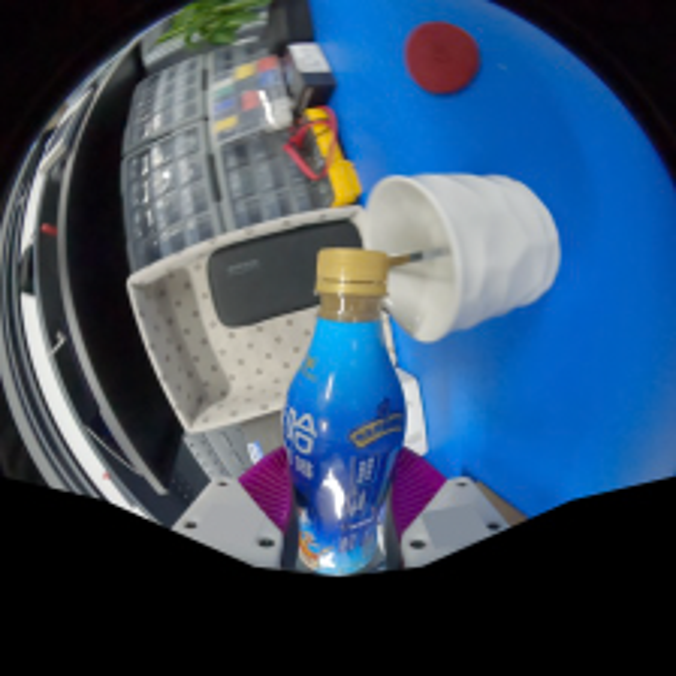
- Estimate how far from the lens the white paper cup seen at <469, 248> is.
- 8.6 cm
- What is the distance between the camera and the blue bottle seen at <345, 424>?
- 8.5 cm
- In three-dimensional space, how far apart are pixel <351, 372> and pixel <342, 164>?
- 32.8 cm
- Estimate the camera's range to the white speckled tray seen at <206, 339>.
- 38.8 cm
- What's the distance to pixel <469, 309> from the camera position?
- 9.9 cm
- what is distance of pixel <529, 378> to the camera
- 15.8 cm
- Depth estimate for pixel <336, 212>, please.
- 32.9 cm
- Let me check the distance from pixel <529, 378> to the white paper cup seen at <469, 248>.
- 13.5 cm
